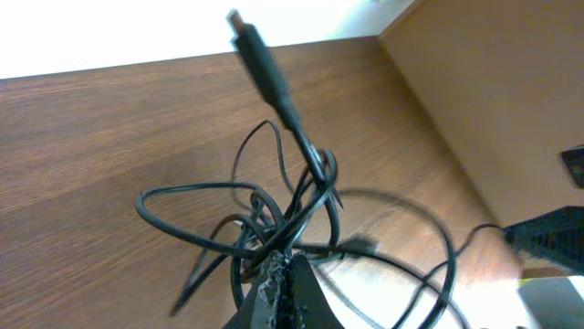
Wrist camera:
Operator: From this vantage point, how far off is point (401,135)? (in millimeters)
Robot: 757 millimetres.
Operator: point (213,173) further from lens than point (564,116)
Robot: Nope.
Operator: Distance of point (476,153) from the lens? (in millimeters)
Robot: 838 millimetres.
Operator: What's the camera depth reading for point (365,285)? (in millimeters)
Robot: 497 millimetres.
